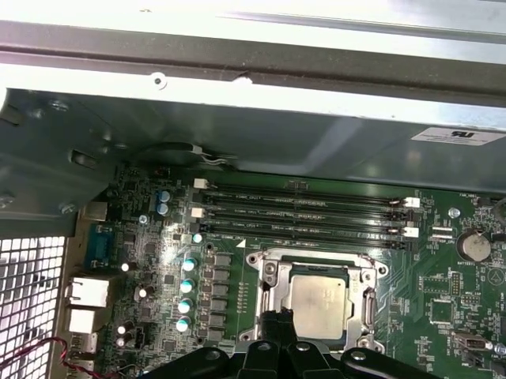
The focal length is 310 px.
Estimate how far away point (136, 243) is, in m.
0.227
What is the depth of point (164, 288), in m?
0.224
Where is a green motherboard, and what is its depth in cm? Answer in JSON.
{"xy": [438, 241], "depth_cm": 22.8}
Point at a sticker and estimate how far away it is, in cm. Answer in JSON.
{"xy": [432, 134], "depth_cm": 12.4}
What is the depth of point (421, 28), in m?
0.267
